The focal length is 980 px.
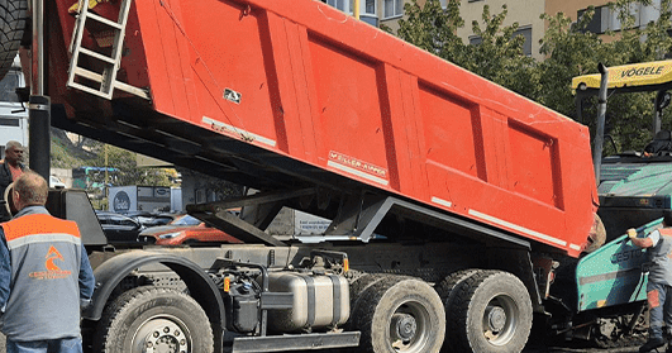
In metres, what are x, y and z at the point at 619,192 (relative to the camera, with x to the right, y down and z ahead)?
(2.90, 0.18, 9.76)

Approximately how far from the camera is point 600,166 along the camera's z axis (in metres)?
10.3

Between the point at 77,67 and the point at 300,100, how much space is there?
5.23ft

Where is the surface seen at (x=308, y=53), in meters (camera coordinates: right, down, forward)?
(-0.20, -0.93, 7.46)

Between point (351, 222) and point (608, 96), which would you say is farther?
point (608, 96)

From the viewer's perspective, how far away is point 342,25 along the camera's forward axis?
25.1ft

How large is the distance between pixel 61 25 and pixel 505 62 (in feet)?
47.0

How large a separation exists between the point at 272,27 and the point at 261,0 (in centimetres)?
21

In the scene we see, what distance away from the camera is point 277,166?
7679 millimetres

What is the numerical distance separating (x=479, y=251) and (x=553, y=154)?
1.13 metres

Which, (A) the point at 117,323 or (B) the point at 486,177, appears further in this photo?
(B) the point at 486,177

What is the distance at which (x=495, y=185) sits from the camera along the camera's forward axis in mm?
8460

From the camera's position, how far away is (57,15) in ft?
23.5

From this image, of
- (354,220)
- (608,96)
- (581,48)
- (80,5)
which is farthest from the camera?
(581,48)

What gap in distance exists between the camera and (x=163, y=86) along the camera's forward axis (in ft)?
22.2

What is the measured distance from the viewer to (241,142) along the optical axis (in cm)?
723

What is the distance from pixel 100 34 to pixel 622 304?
18.2 ft

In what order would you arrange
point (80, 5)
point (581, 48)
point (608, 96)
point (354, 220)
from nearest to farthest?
point (80, 5) → point (354, 220) → point (608, 96) → point (581, 48)

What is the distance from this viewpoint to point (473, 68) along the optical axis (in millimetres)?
20560

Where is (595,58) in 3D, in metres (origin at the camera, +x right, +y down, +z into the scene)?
(5.18, -2.35, 19.00)

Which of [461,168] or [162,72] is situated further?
[461,168]

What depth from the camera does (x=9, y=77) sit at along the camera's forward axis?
7.48 m

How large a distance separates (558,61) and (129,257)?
13749 millimetres
